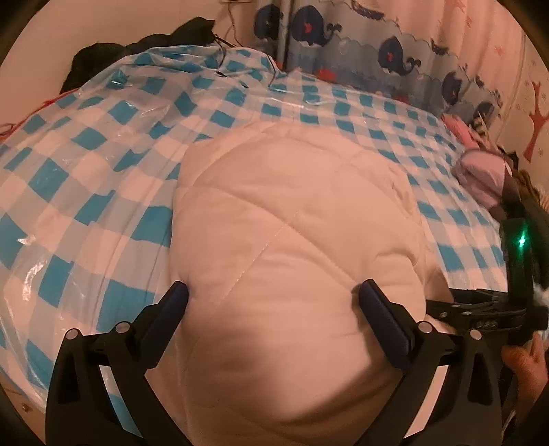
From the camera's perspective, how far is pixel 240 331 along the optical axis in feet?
0.280

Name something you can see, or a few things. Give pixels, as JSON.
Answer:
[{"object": "green light", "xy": [522, 240]}]

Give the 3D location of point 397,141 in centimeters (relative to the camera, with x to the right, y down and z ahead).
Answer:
(40.0, -26.4, 55.8)

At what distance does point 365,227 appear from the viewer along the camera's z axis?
0.115 metres

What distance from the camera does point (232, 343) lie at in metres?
0.084

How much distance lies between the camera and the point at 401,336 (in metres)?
0.062

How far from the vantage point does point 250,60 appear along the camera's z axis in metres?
0.563

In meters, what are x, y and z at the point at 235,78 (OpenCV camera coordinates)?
(-0.112, -0.447, 0.530)

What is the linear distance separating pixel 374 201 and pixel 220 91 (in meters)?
0.539

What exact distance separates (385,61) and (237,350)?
125.2cm

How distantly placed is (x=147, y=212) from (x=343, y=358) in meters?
0.261

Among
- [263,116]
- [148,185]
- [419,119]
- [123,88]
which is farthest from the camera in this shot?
[419,119]

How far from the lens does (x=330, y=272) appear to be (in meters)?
0.104

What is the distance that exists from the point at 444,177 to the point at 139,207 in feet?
2.386

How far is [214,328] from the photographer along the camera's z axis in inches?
3.48

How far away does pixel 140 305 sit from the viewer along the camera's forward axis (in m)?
0.162

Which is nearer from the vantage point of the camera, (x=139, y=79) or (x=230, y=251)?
(x=230, y=251)

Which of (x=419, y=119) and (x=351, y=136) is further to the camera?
(x=419, y=119)
